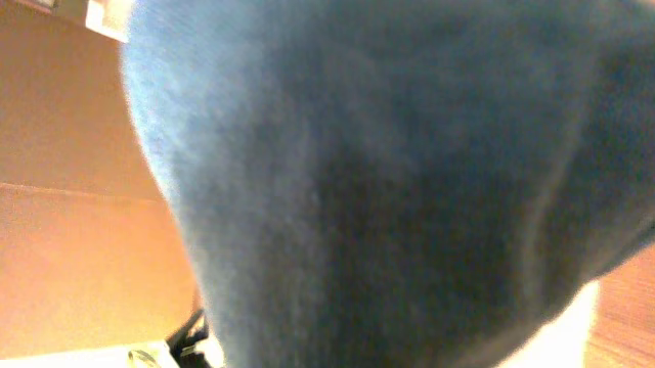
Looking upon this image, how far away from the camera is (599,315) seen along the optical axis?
0.289 metres

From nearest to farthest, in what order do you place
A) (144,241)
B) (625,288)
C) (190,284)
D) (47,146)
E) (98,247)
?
(625,288)
(47,146)
(98,247)
(144,241)
(190,284)

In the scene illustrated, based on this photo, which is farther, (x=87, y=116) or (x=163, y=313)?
(x=163, y=313)

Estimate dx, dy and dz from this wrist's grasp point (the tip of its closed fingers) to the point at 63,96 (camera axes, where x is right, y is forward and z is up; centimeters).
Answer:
(-58.6, 64.4, 22.9)

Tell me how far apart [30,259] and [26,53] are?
0.445m

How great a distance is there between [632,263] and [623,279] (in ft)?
0.052

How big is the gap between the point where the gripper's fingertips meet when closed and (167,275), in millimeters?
998

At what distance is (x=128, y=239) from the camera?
868 millimetres

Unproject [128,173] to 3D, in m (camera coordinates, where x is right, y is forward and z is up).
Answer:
(-0.504, 0.848, 0.025)

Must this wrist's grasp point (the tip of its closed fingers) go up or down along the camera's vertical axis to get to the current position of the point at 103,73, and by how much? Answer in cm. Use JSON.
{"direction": "up", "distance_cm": 29.7}

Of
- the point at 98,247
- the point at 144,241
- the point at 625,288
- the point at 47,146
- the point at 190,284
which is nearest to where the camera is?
the point at 625,288

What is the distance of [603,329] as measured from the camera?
286 mm

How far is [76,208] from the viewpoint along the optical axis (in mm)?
784

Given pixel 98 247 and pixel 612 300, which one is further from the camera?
pixel 98 247

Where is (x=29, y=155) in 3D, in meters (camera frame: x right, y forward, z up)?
(-0.643, 0.716, 0.059)

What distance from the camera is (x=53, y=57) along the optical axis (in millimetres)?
715

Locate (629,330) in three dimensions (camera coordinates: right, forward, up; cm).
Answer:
(25.3, 27.3, -12.3)

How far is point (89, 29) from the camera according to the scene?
0.752 m

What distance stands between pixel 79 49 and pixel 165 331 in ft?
2.524

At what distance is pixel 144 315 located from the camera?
91.8 cm

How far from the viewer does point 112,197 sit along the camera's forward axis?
0.830 meters

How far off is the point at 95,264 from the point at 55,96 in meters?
0.407

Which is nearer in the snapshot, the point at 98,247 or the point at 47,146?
the point at 47,146

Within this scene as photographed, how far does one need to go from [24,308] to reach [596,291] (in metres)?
1.031

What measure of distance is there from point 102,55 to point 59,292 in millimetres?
570

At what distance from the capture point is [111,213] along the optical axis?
2.735 ft

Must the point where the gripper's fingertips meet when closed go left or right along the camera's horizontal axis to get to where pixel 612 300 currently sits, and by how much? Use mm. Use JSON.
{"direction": "right", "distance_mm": 249}
